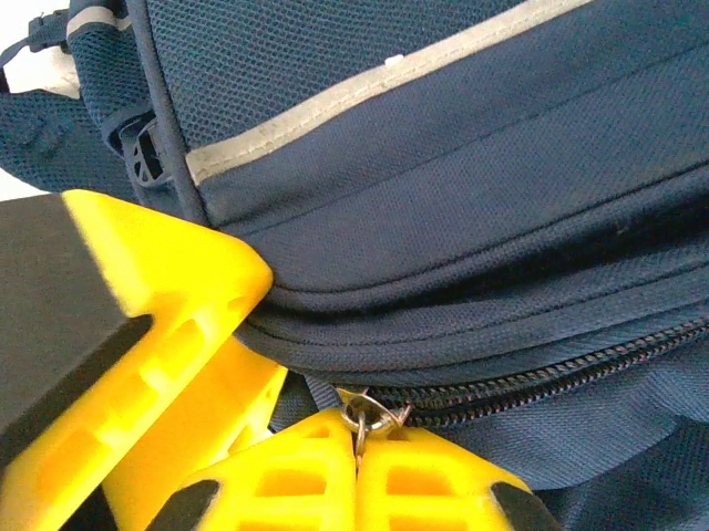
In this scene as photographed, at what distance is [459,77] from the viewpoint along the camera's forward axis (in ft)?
0.29

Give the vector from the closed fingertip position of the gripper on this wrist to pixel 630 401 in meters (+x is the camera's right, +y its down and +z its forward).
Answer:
(0.062, -0.006, 0.005)

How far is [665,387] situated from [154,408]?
10.5 cm

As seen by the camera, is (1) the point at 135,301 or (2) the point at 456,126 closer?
(1) the point at 135,301

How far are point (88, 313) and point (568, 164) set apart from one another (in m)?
0.09

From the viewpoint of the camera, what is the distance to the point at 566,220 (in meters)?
0.08

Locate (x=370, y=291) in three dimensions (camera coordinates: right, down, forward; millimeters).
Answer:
(3, 5, 89)

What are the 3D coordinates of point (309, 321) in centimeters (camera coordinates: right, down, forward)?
(-0.9, 1.1, 9.3)

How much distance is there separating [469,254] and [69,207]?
0.235ft

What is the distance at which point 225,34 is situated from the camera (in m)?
0.10

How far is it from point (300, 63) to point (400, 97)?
26mm

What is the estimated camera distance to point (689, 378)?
0.10 metres

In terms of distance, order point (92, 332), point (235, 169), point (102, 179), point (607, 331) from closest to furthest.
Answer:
point (92, 332), point (607, 331), point (235, 169), point (102, 179)

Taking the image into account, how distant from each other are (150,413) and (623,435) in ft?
0.34

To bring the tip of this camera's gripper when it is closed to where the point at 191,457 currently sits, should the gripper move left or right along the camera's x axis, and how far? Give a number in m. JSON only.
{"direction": "left", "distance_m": 0.036}

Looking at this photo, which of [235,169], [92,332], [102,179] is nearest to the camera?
[92,332]

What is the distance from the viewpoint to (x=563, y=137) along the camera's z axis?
3.37 inches

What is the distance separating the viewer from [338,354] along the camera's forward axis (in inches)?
3.40

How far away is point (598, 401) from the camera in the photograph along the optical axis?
9.7 centimetres

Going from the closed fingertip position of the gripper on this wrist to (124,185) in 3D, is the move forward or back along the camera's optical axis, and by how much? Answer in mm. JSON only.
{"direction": "forward", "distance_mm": 150}

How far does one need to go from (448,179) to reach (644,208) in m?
0.04

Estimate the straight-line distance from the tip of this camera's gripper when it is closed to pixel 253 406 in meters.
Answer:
0.03

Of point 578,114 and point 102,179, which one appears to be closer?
point 578,114

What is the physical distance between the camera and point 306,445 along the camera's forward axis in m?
0.07

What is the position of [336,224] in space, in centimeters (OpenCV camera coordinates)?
(-0.4, -1.0, 9.7)

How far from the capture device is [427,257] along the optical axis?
3.37 inches

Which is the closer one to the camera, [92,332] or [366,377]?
[92,332]
